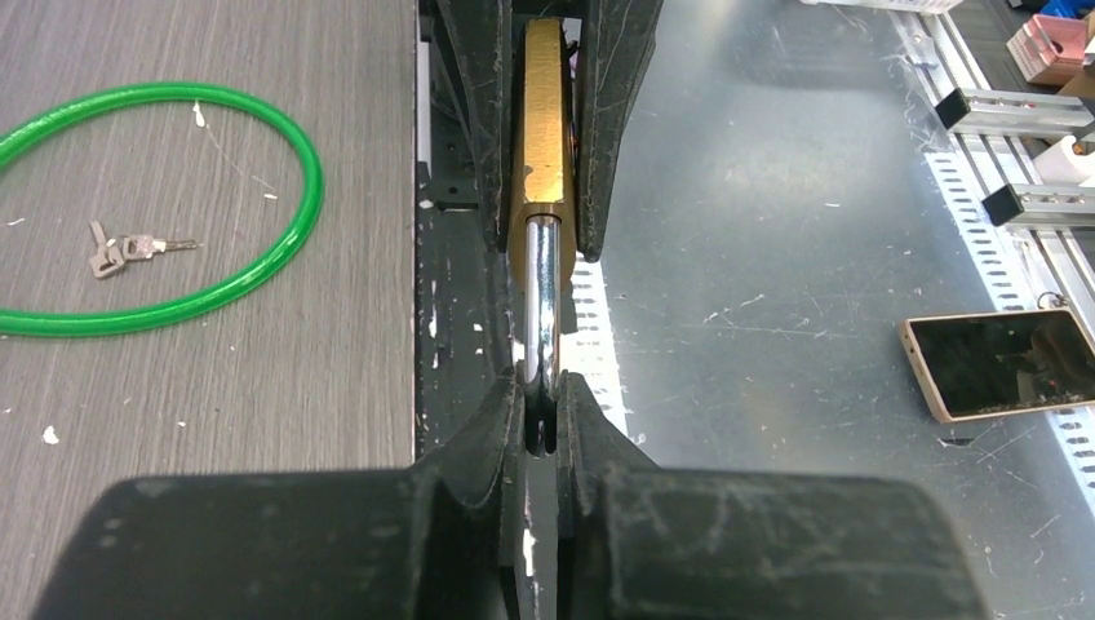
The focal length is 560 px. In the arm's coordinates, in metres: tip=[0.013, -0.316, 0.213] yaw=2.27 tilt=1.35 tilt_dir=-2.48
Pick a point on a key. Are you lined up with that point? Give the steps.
Key: pixel (142, 246)
Spot straight below the gripper: (535, 380)
Gap right in the image ~ -0.222 m
Gap up in the image ~ 0.141 m
Image right, in the arm's axes = (cos(yaw), sin(yaw)) = (cos(2.27), sin(2.27)) = (-0.644, 0.765)
Image up, in the arm's axes = (-sin(yaw), cos(yaw)) = (-0.765, -0.644)
Move = gap right * image right + gap up * image up = -0.222 * (-0.644, 0.765) + 0.141 * (-0.765, -0.644) = (0.035, -0.261) m
New position = tip + move = (0.013, -0.316) + (0.035, -0.261) = (0.048, -0.577) m
Length of the move = sqrt(0.035**2 + (-0.261)**2) = 0.263 m
Lined up (within 0.02 m)? 0.263 >= 0.02, so no
